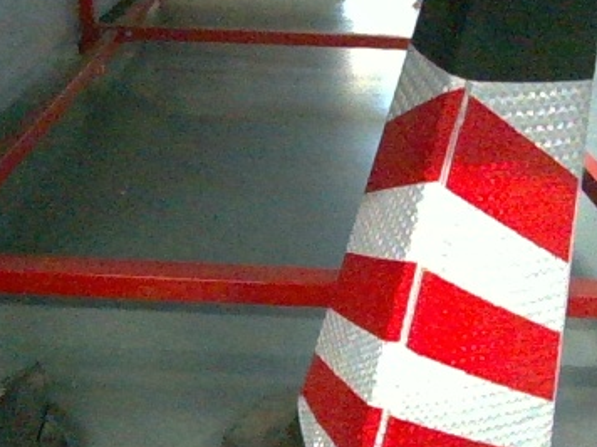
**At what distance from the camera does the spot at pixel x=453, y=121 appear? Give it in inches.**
18.1

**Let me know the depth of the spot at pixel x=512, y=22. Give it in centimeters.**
44.3

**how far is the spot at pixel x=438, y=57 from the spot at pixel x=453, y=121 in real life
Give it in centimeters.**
4.7

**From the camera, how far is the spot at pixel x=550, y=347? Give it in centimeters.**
54.5

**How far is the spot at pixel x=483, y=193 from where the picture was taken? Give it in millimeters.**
480

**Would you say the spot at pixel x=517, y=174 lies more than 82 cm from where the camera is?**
No.

